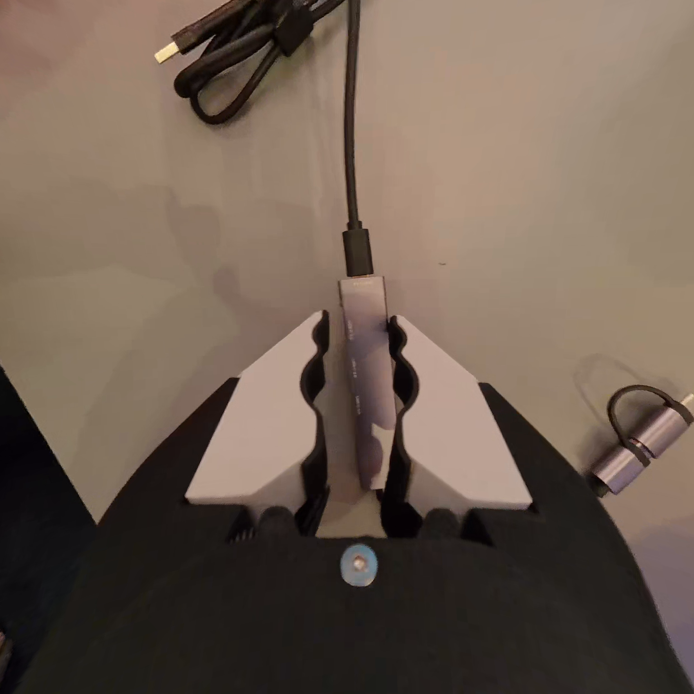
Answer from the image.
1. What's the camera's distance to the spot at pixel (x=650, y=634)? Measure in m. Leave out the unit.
0.044
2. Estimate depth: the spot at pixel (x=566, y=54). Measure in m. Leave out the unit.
0.160
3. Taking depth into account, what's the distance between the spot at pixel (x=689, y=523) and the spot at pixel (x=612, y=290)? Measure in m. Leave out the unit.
0.116
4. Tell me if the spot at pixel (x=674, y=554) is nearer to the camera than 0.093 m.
no
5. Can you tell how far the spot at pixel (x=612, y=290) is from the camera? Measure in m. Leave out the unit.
0.152
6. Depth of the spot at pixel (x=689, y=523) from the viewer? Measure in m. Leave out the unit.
0.142
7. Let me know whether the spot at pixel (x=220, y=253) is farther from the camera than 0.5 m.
no
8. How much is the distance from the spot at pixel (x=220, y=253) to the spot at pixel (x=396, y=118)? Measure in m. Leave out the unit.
0.124
